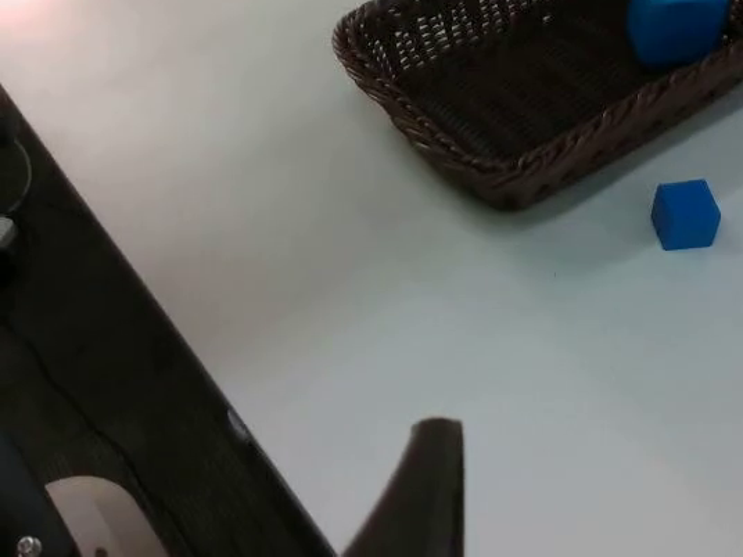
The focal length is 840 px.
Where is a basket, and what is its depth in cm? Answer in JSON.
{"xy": [459, 154], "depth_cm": 48.6}
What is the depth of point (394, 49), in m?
0.588
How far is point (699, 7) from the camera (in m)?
0.565
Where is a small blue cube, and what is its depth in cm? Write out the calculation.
Pixel: (685, 212)
Endpoints: (652, 219), (719, 211)
Size in the image = √((719 − 652)² + (219 − 211)²) = 67 px
Physical size ≈ 4.0 cm
Depth = focal length × physical size / size in the image = 840 × 4.0 / 67 = 50.1 cm
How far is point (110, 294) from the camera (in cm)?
148.6
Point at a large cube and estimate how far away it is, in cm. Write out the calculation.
Pixel: (677, 9)
Endpoints: (628, 12), (728, 12)
Size in the image = 728 − 628 = 100 px
Physical size ≈ 6.8 cm
Depth = focal length × physical size / size in the image = 840 × 6.8 / 100 = 57.1 cm
